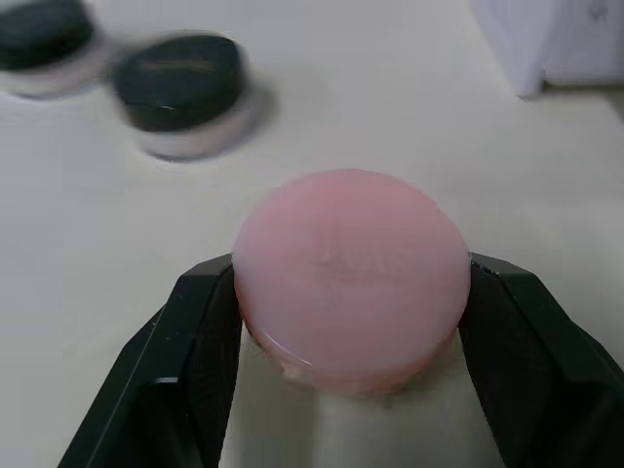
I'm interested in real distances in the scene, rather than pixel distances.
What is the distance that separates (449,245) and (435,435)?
0.042 meters

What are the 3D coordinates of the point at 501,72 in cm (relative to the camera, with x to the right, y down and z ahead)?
(8.8, -7.2, 17.5)

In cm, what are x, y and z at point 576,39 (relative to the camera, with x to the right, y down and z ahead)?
(10.1, -7.2, 14.3)

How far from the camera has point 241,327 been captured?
0.092 meters

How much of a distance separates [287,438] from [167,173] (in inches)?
4.12

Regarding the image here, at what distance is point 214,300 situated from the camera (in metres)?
0.074

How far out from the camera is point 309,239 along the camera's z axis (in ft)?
0.297

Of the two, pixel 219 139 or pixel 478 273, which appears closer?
pixel 478 273

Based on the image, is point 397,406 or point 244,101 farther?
point 244,101

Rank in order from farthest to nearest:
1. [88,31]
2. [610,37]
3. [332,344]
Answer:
[88,31] → [610,37] → [332,344]

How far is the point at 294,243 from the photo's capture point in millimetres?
90

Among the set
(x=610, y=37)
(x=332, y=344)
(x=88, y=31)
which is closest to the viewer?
(x=332, y=344)

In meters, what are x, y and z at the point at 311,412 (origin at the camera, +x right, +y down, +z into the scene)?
(0.001, 0.043, 0.089)

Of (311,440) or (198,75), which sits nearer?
(311,440)

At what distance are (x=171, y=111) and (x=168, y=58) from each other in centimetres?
3.0

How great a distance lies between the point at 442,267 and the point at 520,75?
0.398 ft

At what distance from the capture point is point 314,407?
0.090 metres

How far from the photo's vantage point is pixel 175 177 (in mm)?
146

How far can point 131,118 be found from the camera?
0.147m

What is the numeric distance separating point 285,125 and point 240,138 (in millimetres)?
20

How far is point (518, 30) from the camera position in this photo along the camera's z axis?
0.536 feet

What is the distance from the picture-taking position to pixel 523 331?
0.215ft

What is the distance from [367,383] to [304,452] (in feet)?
0.076
